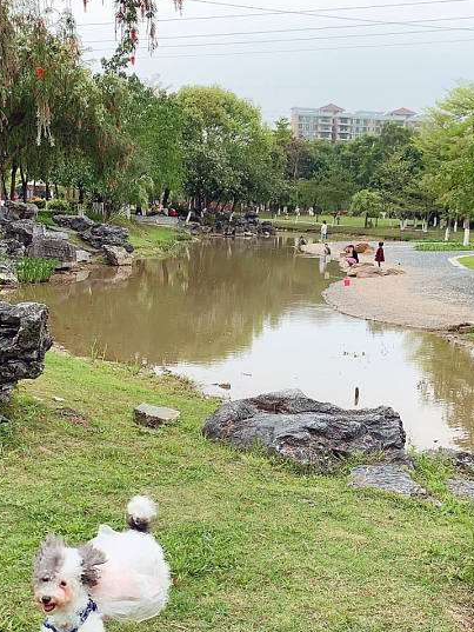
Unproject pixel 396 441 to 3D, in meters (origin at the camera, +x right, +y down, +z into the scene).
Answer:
(1.56, 1.23, 7.57)

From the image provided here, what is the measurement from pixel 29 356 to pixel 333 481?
304cm

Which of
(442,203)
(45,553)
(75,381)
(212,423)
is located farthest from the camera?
(442,203)

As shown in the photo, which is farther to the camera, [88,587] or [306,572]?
[306,572]

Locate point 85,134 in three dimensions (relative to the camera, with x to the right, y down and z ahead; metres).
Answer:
(-6.31, -7.51, 33.74)

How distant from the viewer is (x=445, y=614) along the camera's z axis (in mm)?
4109

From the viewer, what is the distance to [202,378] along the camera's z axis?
13.4m

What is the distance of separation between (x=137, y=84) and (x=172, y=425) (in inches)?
1531

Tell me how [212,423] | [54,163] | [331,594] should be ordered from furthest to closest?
[54,163] → [212,423] → [331,594]

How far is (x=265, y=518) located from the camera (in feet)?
18.0

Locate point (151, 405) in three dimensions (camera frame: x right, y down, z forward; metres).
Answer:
(-0.96, 1.01, 8.84)

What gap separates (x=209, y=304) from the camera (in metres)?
22.4

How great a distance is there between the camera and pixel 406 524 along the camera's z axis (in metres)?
5.53

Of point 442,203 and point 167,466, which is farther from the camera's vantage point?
point 442,203

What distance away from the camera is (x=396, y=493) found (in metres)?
6.17

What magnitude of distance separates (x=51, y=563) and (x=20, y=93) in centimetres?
2756

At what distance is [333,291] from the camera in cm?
2662

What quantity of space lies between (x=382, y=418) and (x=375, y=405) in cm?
416

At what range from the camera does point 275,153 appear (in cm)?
7326

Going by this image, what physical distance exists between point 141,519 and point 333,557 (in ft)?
5.07

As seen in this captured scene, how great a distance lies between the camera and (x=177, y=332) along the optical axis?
17.8m

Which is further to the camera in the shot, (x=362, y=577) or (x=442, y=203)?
(x=442, y=203)

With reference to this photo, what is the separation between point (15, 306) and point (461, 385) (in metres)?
8.65
